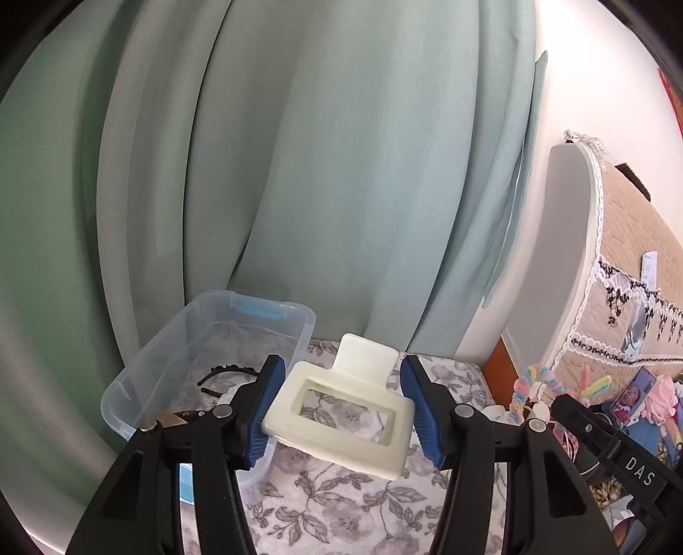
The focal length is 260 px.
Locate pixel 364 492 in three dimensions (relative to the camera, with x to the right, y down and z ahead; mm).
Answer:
(34, 285, 293)

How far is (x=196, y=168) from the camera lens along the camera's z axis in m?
0.341

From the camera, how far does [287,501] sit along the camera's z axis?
0.870 feet

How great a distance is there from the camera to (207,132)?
1.042 ft

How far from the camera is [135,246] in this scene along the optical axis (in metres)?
0.292

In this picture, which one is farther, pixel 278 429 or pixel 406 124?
pixel 406 124

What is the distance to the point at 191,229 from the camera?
0.388 meters

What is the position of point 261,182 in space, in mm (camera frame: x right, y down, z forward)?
(-135, -186, 402)

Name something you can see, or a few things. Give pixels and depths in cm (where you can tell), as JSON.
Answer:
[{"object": "clear plastic bin", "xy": [205, 328]}, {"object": "black headband", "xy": [233, 370], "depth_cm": 45.2}]

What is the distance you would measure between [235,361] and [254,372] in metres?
0.054

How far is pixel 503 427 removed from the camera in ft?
0.217

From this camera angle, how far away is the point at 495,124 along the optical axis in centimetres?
33.9

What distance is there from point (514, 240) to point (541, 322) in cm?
16.5

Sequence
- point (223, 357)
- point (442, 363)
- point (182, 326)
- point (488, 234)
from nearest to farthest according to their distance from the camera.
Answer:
point (182, 326) < point (488, 234) < point (223, 357) < point (442, 363)

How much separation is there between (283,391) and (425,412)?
51 millimetres

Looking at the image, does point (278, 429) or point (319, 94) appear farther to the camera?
point (319, 94)

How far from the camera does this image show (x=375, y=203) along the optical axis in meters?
0.413

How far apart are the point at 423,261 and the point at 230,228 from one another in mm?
347
